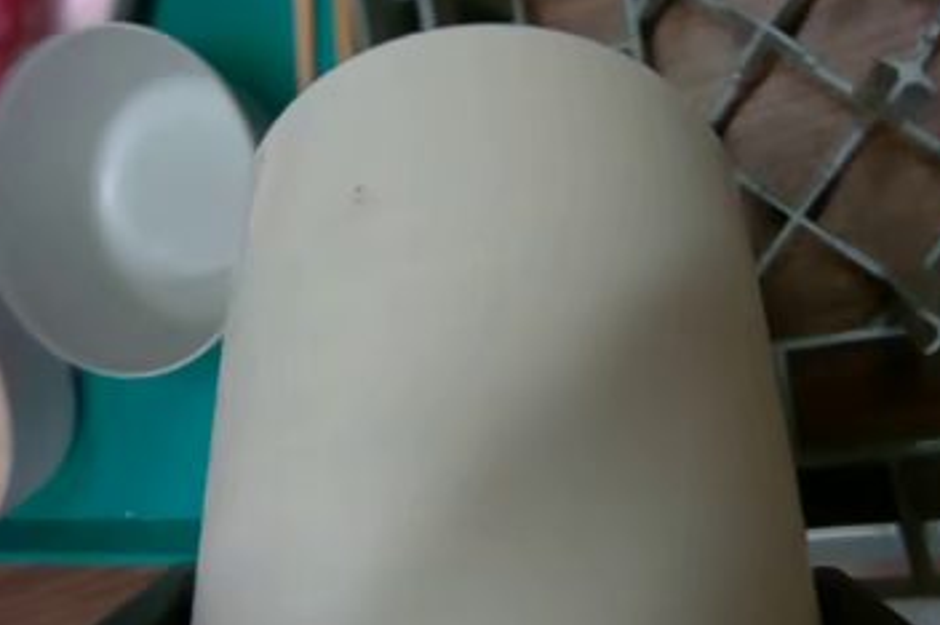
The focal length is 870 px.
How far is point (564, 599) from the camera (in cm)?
6.8
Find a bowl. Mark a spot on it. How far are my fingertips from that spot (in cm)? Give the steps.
Where the fingertips would meet: pixel (500, 616), depth: about 9.5 cm
Bowl: pixel (116, 185), depth: about 34.0 cm
Forward = object depth - fingertip depth = 34.0 - 9.5 = 24.5 cm
Right of the fingertips: about -15.2 cm
Down from the fingertips: about -7.9 cm
Straight-line distance = sqrt(forward^2 + right^2 + down^2) = sqrt(24.5^2 + (-15.2)^2 + (-7.9)^2) = 29.9 cm
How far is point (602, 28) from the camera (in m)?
0.279
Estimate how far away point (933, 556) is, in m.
0.198
